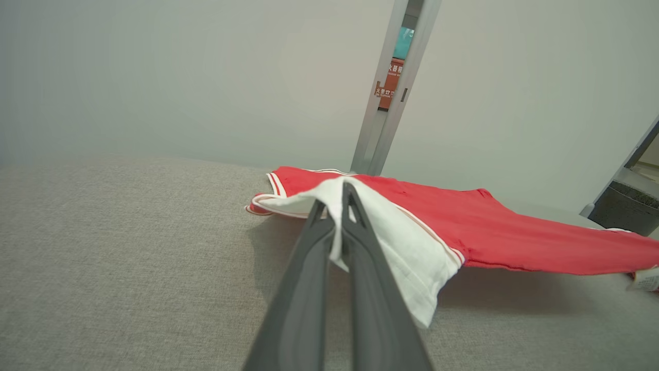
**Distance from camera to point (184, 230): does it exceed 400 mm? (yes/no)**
No

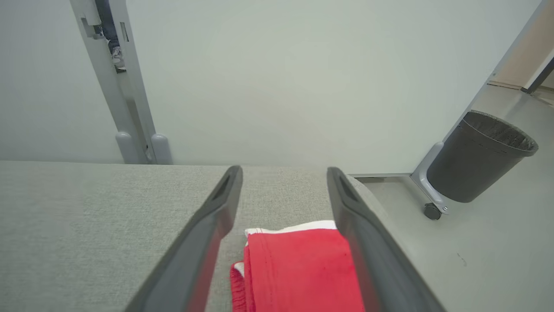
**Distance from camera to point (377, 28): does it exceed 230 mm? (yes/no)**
Yes

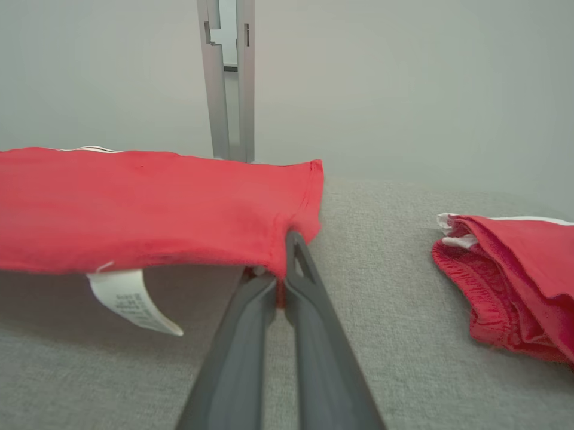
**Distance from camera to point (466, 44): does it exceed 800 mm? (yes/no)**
No

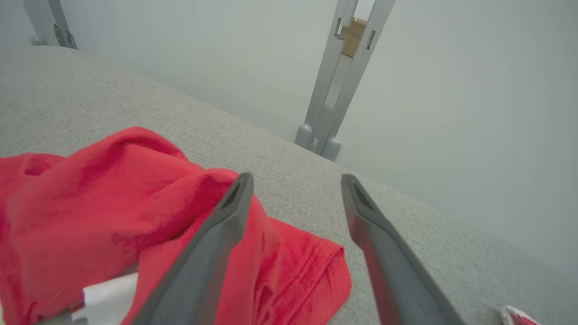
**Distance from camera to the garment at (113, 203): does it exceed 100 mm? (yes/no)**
Yes

